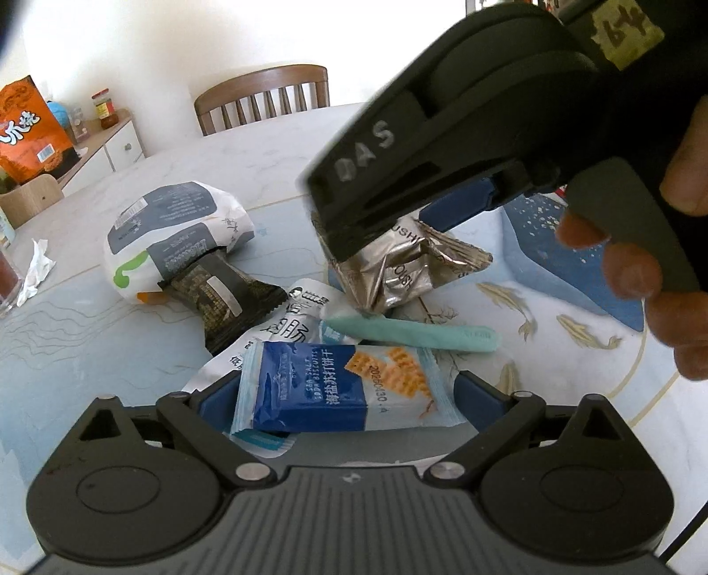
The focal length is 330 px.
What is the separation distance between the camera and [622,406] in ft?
0.43

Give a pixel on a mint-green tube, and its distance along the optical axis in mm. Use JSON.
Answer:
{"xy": [412, 336], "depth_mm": 159}

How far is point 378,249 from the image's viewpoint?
0.516 feet

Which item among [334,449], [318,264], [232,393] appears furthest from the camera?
[318,264]

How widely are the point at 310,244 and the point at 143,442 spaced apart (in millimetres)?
199

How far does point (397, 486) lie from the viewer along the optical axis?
0.06m

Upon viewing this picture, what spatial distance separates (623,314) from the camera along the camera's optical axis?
0.17 meters

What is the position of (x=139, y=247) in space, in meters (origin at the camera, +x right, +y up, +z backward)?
(-0.144, 0.032, -0.190)

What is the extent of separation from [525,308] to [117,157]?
1.02 meters

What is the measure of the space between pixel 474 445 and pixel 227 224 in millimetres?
212

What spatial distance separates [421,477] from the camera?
5.9 cm

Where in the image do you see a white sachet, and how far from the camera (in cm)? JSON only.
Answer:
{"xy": [288, 330], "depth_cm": 17.3}

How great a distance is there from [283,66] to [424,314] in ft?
3.45

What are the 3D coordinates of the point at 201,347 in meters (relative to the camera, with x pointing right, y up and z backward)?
(-0.092, -0.032, -0.187)

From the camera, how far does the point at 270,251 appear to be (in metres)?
0.25

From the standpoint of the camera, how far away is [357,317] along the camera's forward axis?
16.3 cm

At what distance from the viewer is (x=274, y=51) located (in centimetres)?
87.3

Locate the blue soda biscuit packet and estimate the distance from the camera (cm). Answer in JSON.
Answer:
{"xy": [341, 389], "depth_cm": 12.5}

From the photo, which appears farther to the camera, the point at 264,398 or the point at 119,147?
the point at 119,147

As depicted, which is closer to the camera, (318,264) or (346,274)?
(346,274)
